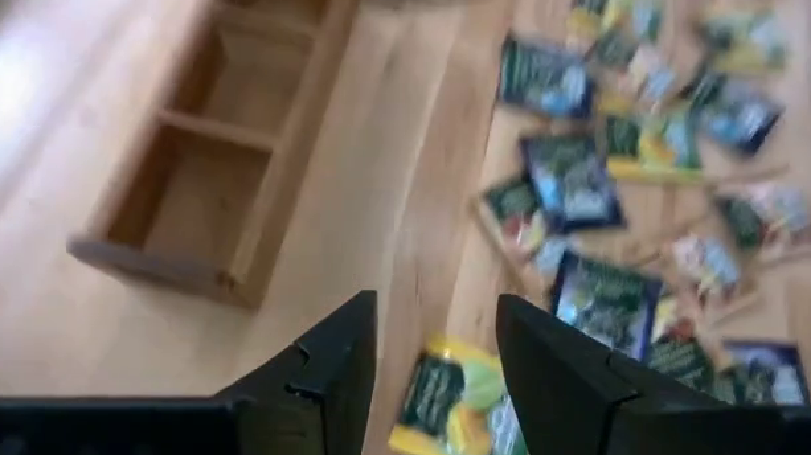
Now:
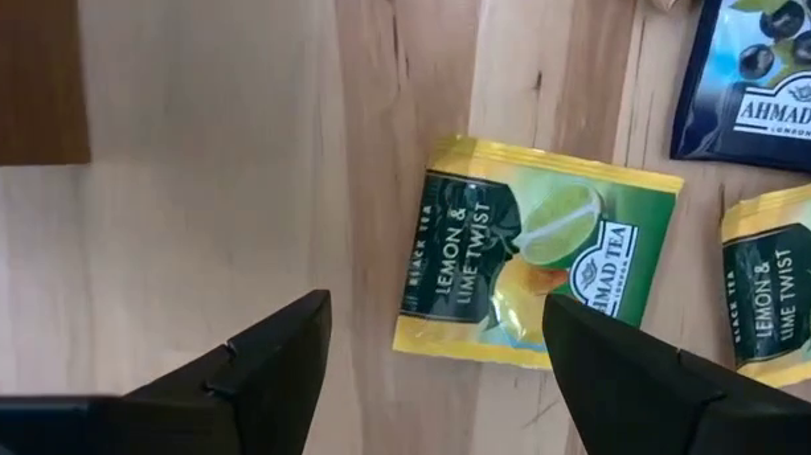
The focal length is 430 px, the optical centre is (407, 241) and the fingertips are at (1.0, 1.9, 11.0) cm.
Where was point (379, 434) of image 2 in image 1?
out of view
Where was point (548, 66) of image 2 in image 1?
[484, 314]
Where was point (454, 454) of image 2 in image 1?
out of view
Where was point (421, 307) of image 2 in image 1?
[408, 421]
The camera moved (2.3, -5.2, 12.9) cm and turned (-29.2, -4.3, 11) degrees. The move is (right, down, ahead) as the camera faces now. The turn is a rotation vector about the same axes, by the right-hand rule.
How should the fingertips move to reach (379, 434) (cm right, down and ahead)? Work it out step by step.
Same point in image 1: out of view, so can't triangulate
Depth by eye ~ 14.2 cm
Right of the camera = (x - centre x) * depth / focal length = (379 - 407) * 14.2 / 430 = -0.9 cm
Down from the camera = (y - centre y) * depth / focal length = (434 - 241) * 14.2 / 430 = 6.4 cm
Offset = (right, down, depth) - fingertips = (-0.9, 6.4, 14.2) - (1.0, 1.9, 11.0) = (-1.9, 4.5, 3.2) cm
Would the fingertips close on that exact spot? no
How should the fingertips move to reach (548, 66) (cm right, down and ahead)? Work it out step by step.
Same point in image 1: (484, 314)
Lens distortion: small
Corrected for the turn = (484, 314) rotated by (29.2, 4.3, -11) degrees = (515, 67)
Disparity in x = 515 - 548 = -33 px
Pixels from centre = 515 - 407 = 108 px
Depth = (focal length * move right - pixels from centre * move ahead) / disparity = (430 * 2.3 - 108 * 12.9) / (-33) = (989 - 1393.2) / (-33) = -404.2 / (-33) = 12.2 cm
Right of the camera = (x - centre x) * depth / focal length = (548 - 407) * 12.2 / 430 = 4.0 cm
Down from the camera = (y - centre y) * depth / focal length = (66 - 241) * 12.2 / 430 = -5.0 cm
Offset = (right, down, depth) - fingertips = (4.0, -5.0, 12.2) - (1.0, 1.9, 11.0) = (3.0, -6.9, 1.2) cm
Would the fingertips close on that exact spot? no
